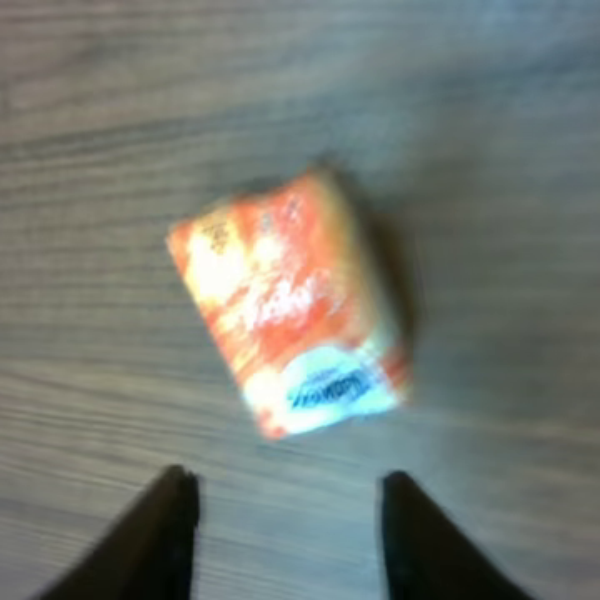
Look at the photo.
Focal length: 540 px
The estimated width of the packet at <275, 265> is 0.053 m.
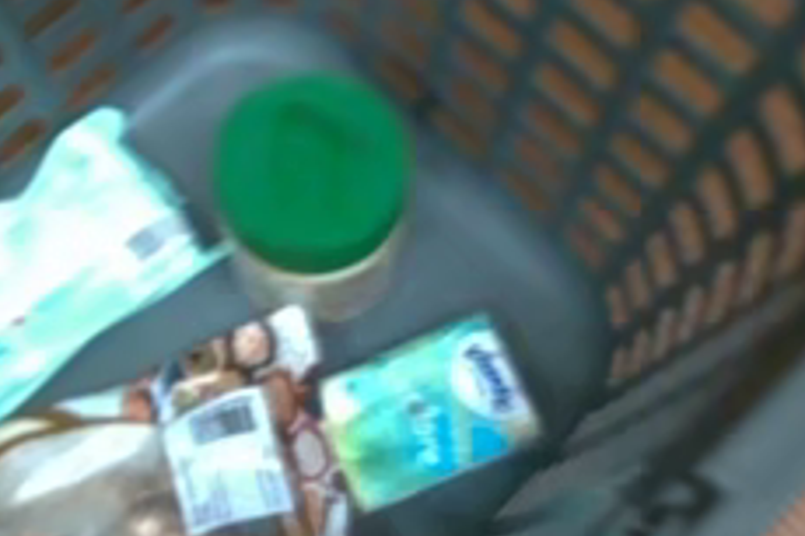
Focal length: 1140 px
The estimated width of the white label at <225, 457> is 0.037 m.
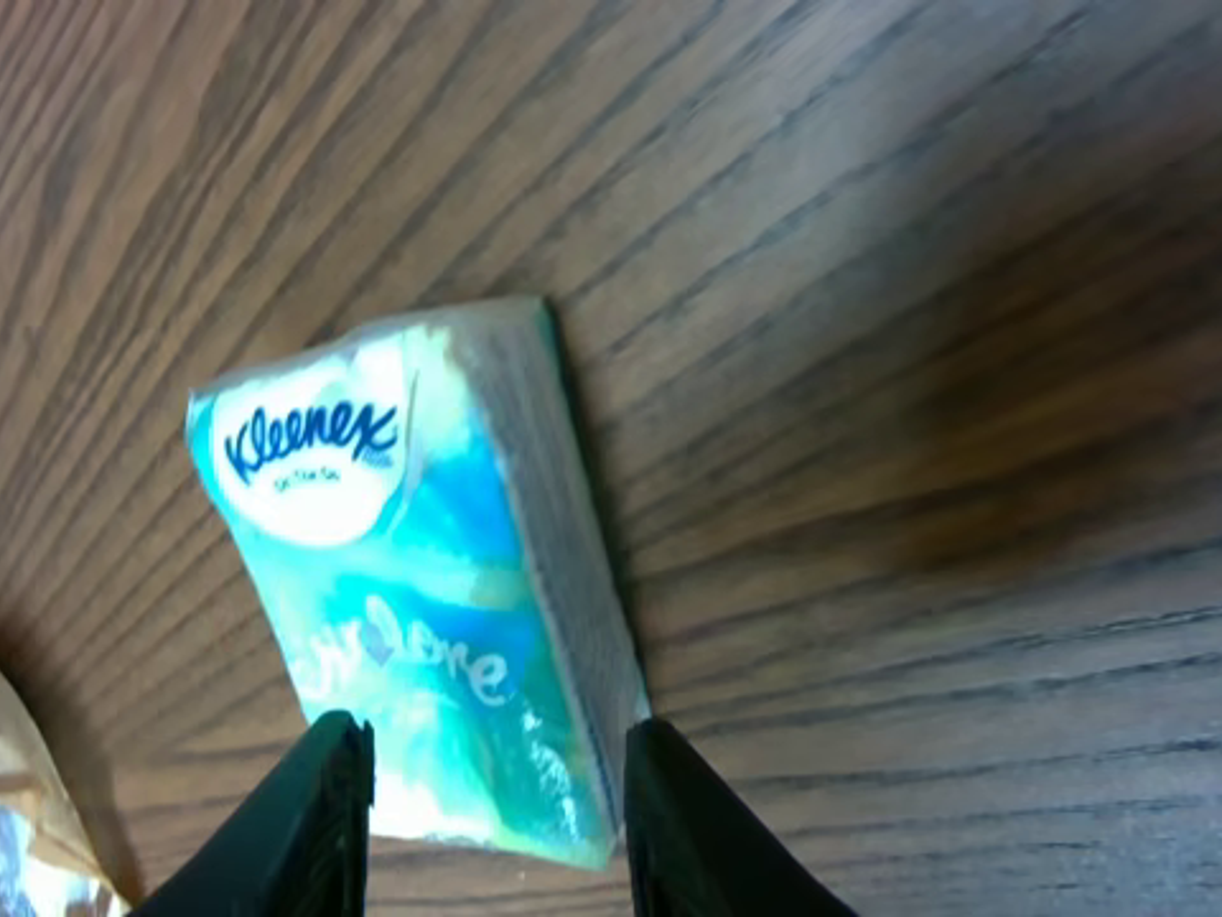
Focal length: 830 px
The estimated width of the small teal pack is 0.050 m.
